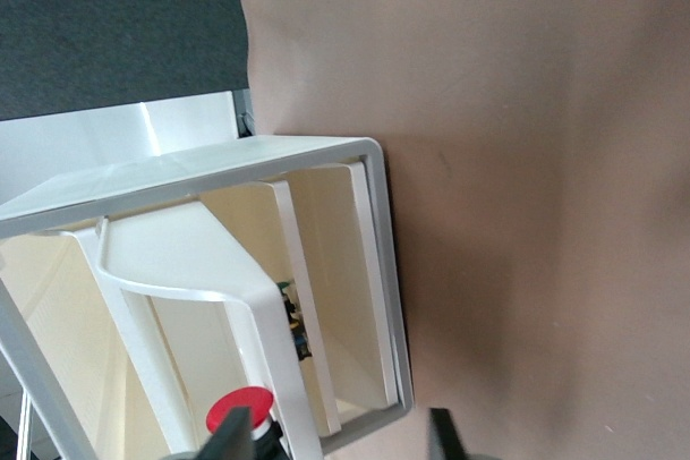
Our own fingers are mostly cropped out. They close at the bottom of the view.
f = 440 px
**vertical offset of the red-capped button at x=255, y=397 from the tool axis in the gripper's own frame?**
2.1 centimeters down.

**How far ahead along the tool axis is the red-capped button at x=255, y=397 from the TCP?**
10.4 centimeters.

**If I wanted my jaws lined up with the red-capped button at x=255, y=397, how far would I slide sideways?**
5.8 centimeters to the left.

